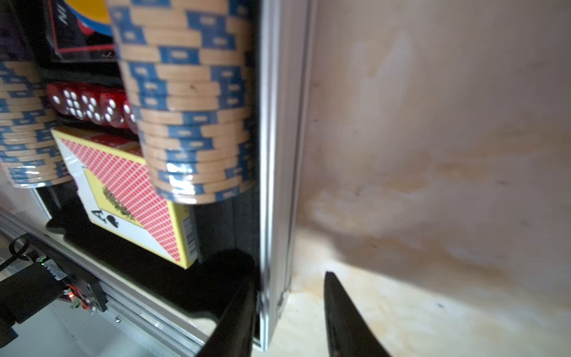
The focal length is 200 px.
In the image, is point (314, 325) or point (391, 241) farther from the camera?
point (314, 325)

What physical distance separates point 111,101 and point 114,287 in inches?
10.44

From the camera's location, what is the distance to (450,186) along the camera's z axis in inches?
2.85

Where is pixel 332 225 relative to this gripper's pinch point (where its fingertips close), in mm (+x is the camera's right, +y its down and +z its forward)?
(22, -29, 2)

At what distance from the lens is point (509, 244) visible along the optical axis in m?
0.073

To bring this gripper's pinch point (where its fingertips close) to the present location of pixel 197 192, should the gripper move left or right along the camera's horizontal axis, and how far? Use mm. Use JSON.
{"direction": "left", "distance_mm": 30}

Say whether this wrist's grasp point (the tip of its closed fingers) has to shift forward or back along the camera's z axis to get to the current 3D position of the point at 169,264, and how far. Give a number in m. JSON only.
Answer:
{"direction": "forward", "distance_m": 0.033}

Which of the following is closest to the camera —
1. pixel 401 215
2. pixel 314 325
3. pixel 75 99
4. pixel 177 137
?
pixel 177 137

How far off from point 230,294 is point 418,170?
11.0cm

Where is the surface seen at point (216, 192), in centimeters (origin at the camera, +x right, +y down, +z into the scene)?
(-2.3, 0.5, 6.9)

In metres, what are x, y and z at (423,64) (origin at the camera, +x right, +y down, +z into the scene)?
(0.044, -0.033, 0.064)

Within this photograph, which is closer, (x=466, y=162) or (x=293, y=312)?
(x=466, y=162)

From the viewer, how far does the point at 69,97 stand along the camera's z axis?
104mm

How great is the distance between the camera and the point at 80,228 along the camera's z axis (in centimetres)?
15.2

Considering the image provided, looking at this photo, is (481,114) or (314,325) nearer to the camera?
(481,114)

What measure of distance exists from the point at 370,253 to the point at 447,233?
3.1 cm

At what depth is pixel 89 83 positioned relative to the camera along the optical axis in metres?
0.106

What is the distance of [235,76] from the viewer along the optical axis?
0.196 ft

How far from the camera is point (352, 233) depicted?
9.4cm

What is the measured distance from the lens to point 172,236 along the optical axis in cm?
10.9

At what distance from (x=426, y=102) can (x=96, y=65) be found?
155 millimetres

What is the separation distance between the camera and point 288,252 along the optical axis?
102 millimetres

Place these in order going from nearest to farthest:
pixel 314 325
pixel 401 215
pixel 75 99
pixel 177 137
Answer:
pixel 177 137, pixel 401 215, pixel 75 99, pixel 314 325

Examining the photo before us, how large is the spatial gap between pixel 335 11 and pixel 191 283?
0.466ft

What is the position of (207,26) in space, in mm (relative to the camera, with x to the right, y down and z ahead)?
(-20, -36, 52)

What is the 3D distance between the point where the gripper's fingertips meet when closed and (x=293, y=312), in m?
0.050
